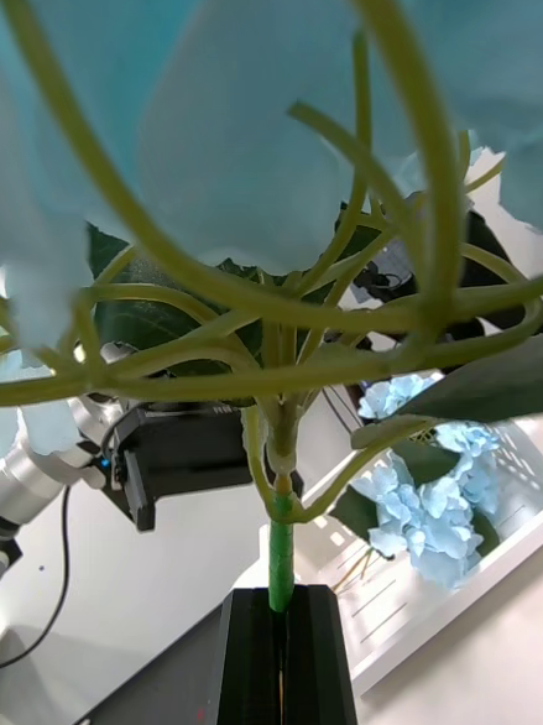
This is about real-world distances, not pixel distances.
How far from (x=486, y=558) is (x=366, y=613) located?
0.18 meters

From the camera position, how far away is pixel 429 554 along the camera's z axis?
1.614 feet

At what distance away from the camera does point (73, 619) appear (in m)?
2.53

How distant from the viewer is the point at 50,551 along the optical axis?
2450 mm

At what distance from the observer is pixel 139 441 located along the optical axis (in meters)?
0.34

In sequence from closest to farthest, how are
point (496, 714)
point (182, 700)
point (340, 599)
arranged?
point (496, 714), point (340, 599), point (182, 700)

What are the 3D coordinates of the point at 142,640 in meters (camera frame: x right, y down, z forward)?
(-0.685, 1.481, 2.578)

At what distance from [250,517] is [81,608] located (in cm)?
101.3

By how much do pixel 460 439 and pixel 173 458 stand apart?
0.34 meters

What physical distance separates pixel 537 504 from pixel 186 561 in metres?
2.27

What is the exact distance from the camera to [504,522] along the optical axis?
556 mm

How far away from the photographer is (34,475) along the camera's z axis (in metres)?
0.52

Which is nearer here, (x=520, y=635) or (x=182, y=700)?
(x=520, y=635)

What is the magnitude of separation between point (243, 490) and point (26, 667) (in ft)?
4.99

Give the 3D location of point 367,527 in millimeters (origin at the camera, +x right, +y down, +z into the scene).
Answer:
(101, 173, 510)

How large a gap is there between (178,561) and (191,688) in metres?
0.56

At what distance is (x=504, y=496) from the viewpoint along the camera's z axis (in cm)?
58.8

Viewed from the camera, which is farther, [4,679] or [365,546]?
[4,679]

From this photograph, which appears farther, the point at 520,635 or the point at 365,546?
the point at 365,546

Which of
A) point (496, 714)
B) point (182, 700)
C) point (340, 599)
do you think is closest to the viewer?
point (496, 714)

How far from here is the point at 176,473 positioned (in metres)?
0.35

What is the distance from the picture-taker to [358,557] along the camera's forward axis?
2.313 ft

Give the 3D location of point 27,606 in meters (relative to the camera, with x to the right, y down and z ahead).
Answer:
(-1.266, 1.270, 2.507)
